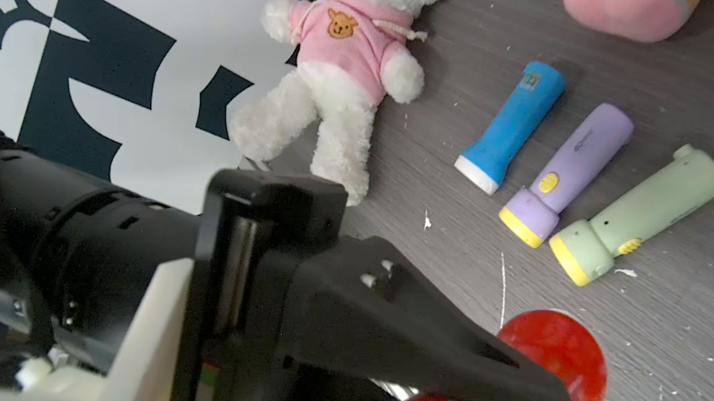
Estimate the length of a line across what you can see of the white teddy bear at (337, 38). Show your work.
Physical span ~ 20.7 cm
Edge pixels: (266, 5), (423, 79)
Span in the image = sqrt((423 - 266)**2 + (79 - 5)**2) = 174 px
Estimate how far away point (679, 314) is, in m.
0.320
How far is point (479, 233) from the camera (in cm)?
43.5
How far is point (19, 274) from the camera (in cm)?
12.4
